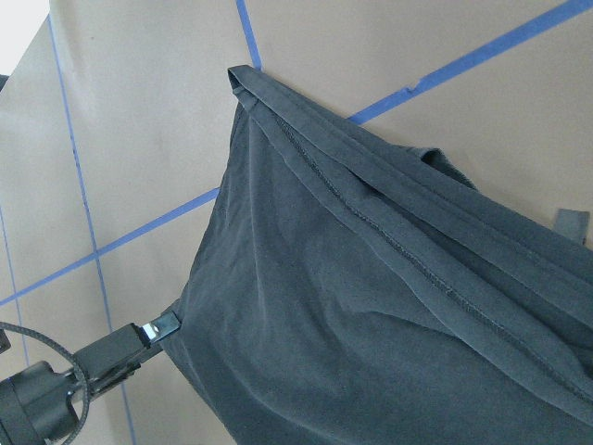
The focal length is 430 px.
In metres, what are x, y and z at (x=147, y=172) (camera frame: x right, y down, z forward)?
(-0.186, -0.060, 0.532)

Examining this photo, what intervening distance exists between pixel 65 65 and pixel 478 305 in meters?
0.68

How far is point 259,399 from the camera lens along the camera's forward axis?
1.359 ft

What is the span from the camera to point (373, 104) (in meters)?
0.32

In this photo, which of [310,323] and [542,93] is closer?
[542,93]

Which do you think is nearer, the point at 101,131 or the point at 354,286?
the point at 354,286

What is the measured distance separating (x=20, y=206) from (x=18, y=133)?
0.14 meters

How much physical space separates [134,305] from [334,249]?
343mm

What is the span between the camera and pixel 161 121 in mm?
505

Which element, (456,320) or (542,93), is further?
(456,320)

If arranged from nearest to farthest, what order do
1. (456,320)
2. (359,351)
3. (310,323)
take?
(456,320) → (359,351) → (310,323)

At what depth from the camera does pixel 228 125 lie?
431 millimetres

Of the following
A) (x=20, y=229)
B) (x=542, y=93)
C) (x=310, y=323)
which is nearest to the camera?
(x=542, y=93)

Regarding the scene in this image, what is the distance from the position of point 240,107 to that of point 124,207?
257 millimetres

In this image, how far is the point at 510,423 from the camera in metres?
0.27

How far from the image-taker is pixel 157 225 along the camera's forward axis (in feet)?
1.73

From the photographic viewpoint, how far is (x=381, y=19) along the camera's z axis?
0.31 meters

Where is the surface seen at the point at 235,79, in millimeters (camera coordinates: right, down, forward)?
(-59, -135, 408)

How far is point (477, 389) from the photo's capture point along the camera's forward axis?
285 mm

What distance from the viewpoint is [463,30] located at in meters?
0.28

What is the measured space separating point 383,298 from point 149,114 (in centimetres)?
36.5

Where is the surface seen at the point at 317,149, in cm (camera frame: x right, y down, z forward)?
(1.6, -5.7, 34.0)

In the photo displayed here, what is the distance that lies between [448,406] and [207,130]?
1.114 feet
